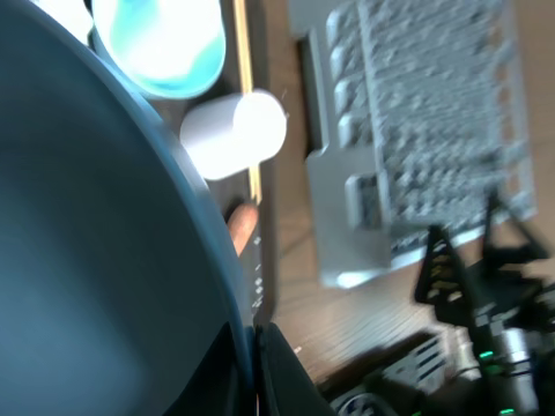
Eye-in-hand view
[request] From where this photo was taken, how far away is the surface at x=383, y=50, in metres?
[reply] approximately 0.582 metres
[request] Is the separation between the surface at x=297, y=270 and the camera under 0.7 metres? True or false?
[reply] true
